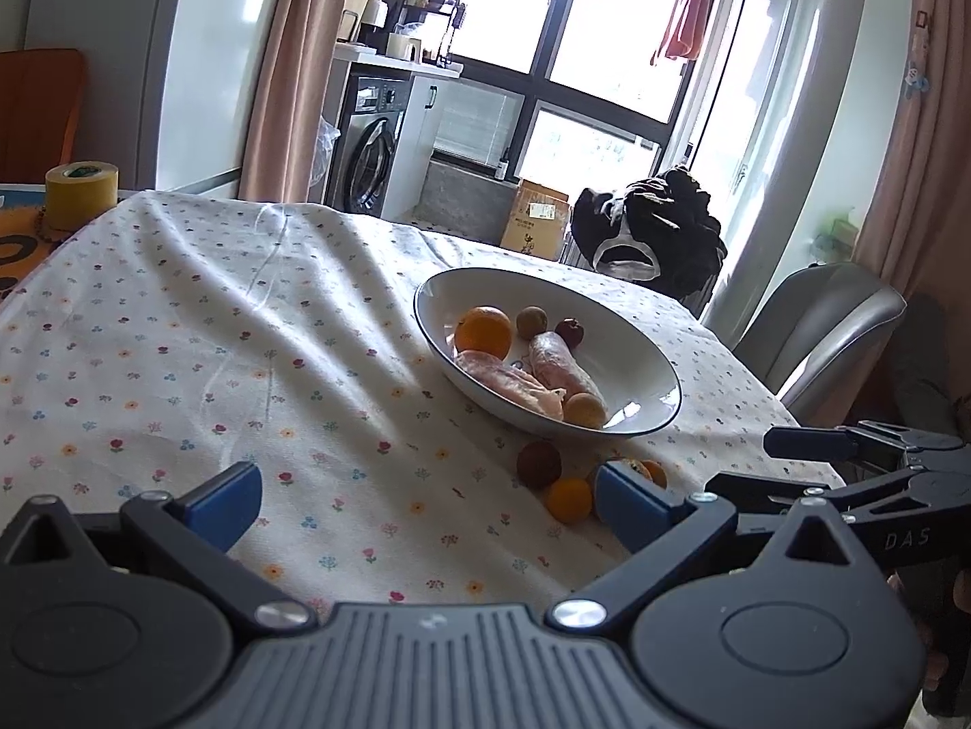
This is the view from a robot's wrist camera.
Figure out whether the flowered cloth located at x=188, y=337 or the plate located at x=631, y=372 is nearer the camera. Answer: The flowered cloth.
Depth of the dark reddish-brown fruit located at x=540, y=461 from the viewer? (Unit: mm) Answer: ~271 mm.
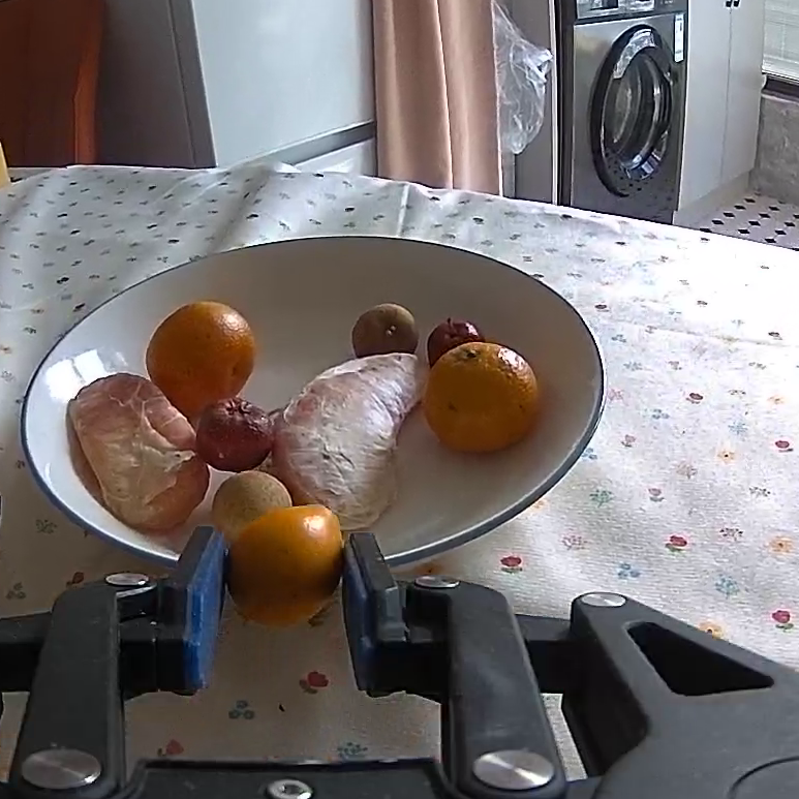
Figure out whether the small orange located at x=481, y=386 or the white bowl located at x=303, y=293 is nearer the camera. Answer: The small orange.
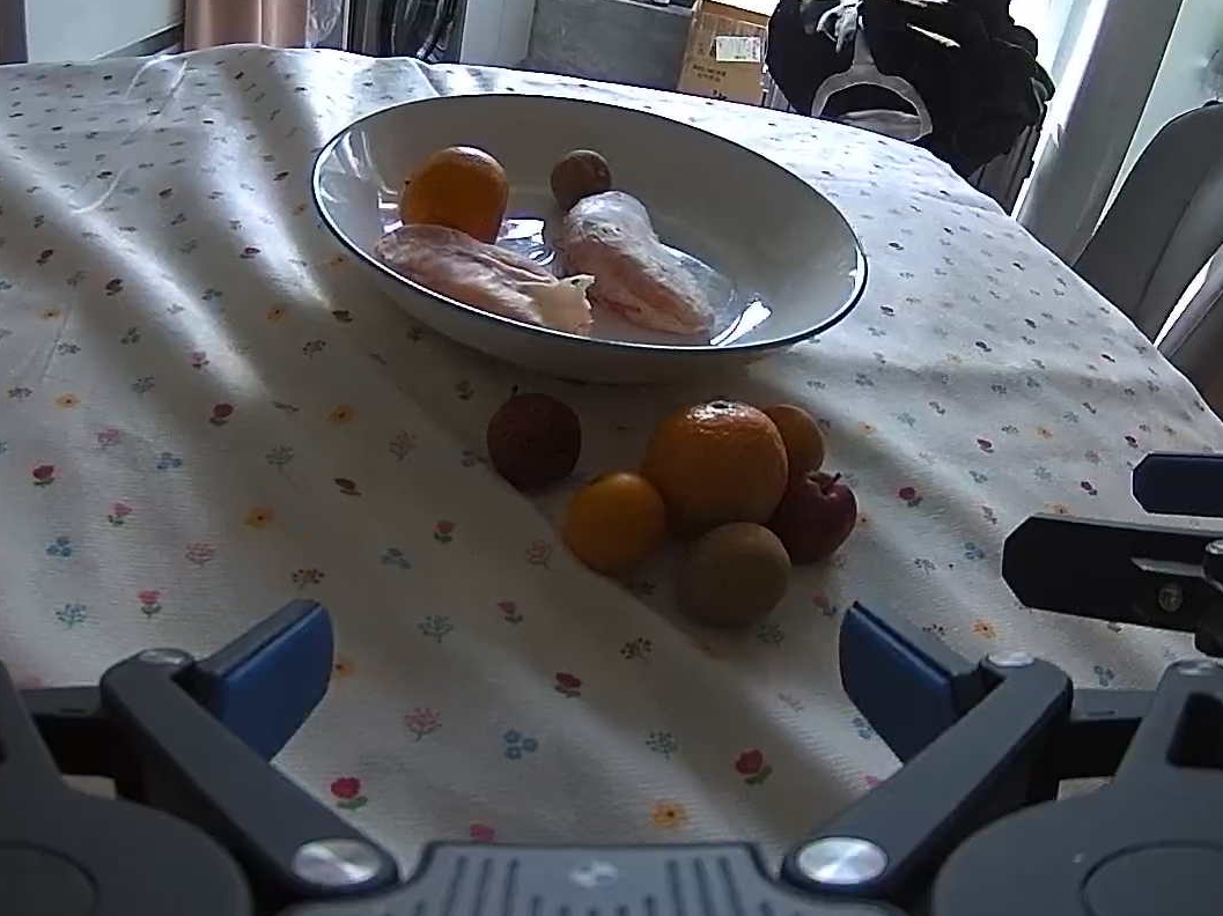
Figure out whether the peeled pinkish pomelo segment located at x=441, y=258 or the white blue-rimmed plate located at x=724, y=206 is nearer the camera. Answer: The peeled pinkish pomelo segment.
